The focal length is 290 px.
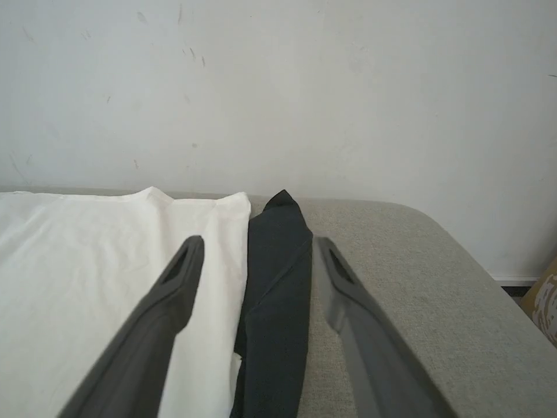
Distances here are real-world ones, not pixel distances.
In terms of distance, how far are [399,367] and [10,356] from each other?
283 mm

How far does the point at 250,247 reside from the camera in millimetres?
342

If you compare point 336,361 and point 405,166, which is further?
point 405,166

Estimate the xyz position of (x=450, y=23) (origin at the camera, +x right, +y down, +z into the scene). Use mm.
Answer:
(288, -311, 482)

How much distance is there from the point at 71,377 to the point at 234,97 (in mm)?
466

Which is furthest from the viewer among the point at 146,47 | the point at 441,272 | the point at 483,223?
the point at 483,223

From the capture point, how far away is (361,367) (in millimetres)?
69

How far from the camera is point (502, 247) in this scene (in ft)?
2.53

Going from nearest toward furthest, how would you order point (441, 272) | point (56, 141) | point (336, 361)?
point (336, 361) → point (441, 272) → point (56, 141)

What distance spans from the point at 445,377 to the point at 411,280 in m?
0.12

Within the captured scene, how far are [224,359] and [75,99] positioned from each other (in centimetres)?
53.6

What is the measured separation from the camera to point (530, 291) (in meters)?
0.79

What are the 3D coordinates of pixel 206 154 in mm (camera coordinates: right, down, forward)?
(-147, -112, 574)

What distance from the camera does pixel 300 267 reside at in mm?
312

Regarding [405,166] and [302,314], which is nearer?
[302,314]

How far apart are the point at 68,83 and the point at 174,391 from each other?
54.7 centimetres

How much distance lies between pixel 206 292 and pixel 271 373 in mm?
100

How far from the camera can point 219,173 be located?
1.967 ft

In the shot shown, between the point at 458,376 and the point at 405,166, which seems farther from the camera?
the point at 405,166

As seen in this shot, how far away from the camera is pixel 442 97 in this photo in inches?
21.64

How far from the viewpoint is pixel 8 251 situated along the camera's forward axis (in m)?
0.29

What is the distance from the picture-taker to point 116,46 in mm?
457

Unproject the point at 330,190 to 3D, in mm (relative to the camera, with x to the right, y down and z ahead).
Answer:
(113, -42, 641)
